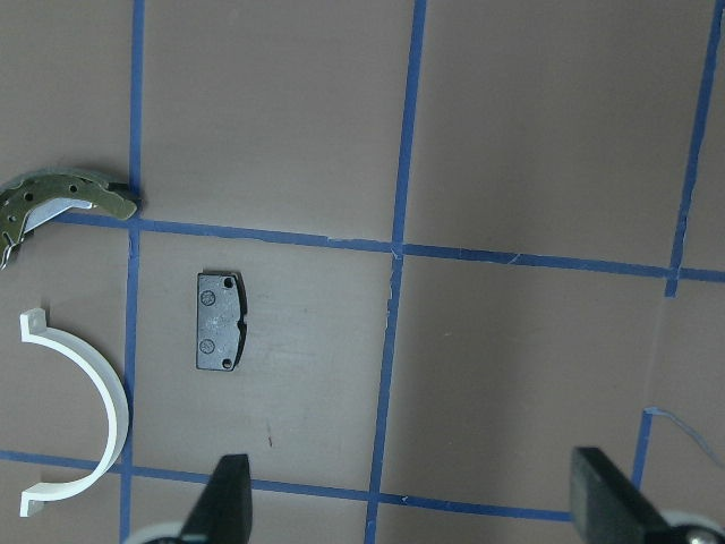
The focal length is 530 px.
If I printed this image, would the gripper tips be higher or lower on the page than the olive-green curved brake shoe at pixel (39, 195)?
lower
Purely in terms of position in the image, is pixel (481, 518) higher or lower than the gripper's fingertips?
lower
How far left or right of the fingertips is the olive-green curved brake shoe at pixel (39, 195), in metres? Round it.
left by 0.30 metres
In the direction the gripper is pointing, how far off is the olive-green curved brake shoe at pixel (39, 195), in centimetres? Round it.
about 31 centimetres
